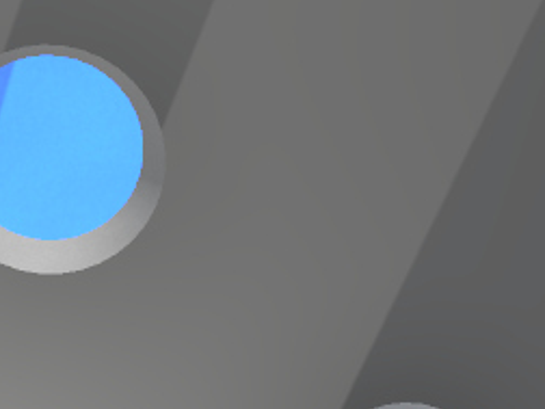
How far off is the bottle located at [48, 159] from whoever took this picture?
approximately 14.3 cm

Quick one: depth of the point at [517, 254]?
approximately 26.6 cm

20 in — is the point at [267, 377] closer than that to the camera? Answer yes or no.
yes

